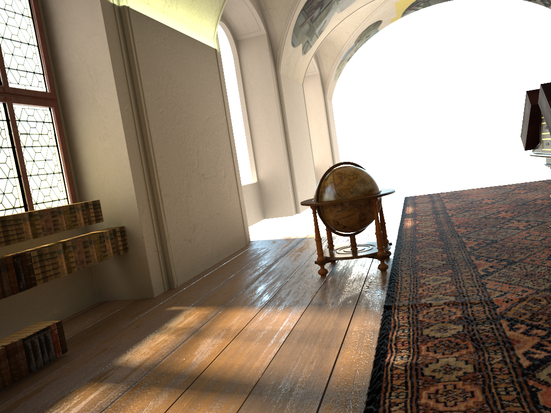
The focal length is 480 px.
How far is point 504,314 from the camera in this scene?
3957 millimetres

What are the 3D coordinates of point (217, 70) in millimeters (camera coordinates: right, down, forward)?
(-1150, -2876, 9401)

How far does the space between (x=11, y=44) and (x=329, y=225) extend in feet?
14.9

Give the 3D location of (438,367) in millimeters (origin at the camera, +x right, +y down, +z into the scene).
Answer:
(1098, 1019, 3217)

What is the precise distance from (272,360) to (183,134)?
15.9ft

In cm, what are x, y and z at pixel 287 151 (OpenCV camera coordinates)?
(34, -191, 1411)

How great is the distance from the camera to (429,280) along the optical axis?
17.2ft

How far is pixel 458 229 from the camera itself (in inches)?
312

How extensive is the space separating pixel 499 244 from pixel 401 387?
4169 mm

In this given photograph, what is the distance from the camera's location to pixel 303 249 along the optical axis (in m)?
8.43

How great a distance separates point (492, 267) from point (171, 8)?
20.3 ft

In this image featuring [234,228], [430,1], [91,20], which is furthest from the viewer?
[430,1]

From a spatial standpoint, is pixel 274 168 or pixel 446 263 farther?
pixel 274 168

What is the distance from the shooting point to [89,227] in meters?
6.66

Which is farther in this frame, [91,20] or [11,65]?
[91,20]

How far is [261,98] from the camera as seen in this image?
542 inches

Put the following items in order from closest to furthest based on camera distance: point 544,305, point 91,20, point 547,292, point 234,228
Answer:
point 544,305
point 547,292
point 91,20
point 234,228

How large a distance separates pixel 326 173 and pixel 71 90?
11.8ft

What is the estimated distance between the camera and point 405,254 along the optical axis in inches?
264

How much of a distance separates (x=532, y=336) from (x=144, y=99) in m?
5.51

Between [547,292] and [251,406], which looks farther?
[547,292]

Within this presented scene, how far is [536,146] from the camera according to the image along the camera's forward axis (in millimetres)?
6046

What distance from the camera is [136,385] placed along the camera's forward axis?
373 cm
